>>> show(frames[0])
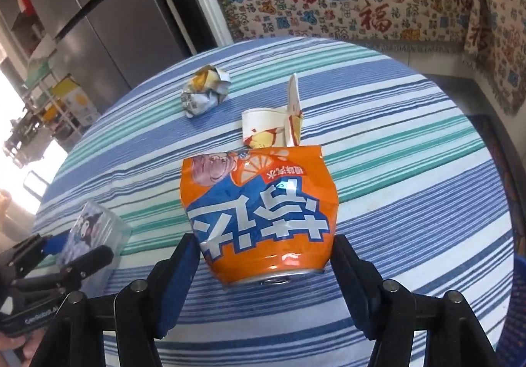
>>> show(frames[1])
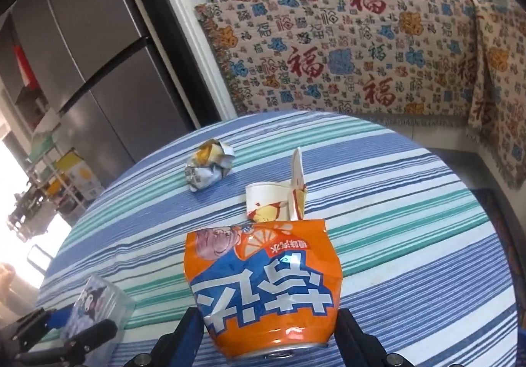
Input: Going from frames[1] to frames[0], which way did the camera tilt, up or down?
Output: Down
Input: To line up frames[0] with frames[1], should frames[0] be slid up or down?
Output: Down
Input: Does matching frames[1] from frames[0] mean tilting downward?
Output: No
